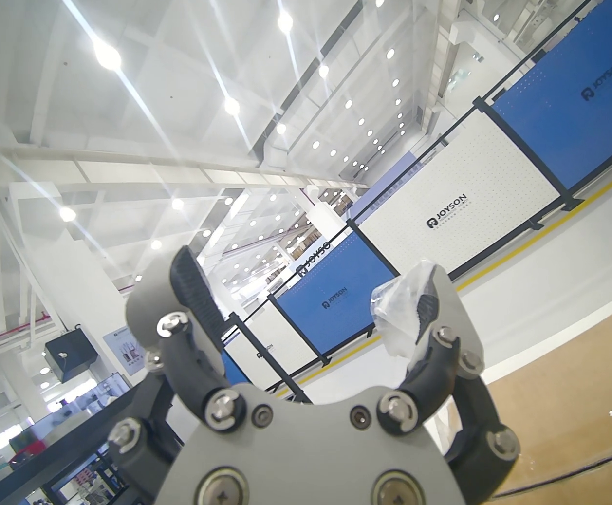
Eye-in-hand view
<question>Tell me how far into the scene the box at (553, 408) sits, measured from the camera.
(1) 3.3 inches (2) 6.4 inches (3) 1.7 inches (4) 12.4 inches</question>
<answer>2</answer>
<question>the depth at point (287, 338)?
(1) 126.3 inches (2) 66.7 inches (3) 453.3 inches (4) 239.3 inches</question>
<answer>1</answer>
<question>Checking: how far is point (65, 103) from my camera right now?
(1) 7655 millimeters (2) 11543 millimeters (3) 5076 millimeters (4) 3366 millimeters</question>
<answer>4</answer>
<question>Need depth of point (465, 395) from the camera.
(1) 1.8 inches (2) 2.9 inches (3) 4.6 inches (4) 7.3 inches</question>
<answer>2</answer>
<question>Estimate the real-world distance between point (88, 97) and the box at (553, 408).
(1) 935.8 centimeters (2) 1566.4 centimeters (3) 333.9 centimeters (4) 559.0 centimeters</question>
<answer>4</answer>
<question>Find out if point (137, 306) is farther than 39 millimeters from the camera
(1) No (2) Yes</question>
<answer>2</answer>
